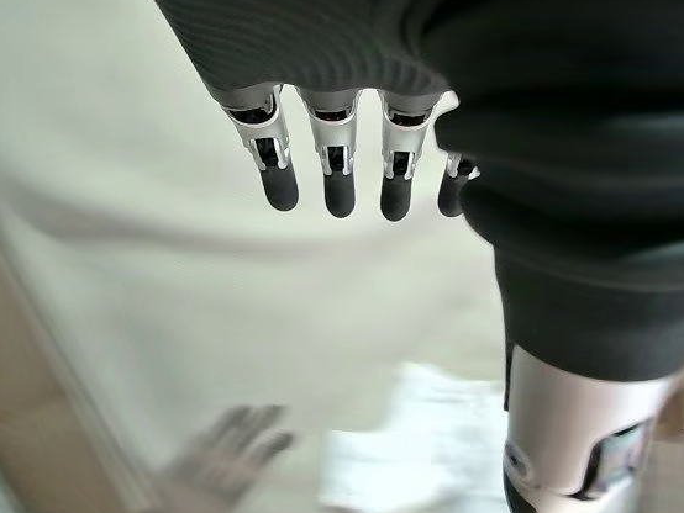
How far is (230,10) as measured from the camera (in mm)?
74

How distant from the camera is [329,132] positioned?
0.153 m

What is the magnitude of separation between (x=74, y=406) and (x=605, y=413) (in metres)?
0.438

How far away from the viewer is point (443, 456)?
1.166 ft

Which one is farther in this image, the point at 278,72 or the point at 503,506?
the point at 503,506

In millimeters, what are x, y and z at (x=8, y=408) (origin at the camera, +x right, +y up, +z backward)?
(-298, -137, -348)

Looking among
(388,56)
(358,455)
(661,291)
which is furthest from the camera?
(358,455)

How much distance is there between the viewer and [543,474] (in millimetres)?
77

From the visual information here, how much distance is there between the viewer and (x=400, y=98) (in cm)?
12.4

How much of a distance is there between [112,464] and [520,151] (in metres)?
0.456

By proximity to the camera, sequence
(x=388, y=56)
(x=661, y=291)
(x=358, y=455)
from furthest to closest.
(x=358, y=455)
(x=388, y=56)
(x=661, y=291)

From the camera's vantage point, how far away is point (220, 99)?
0.113 meters

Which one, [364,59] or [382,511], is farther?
[382,511]

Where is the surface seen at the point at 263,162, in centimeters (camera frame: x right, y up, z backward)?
(-3.0, 3.6, -15.6)

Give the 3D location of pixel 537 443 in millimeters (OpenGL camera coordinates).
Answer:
(40, -39, -75)

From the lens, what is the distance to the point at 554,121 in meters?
0.047

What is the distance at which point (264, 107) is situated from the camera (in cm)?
12.6

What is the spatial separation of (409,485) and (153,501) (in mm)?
256

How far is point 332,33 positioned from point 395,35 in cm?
1.4

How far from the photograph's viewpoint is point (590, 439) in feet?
0.223

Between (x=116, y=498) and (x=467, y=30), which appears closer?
(x=467, y=30)
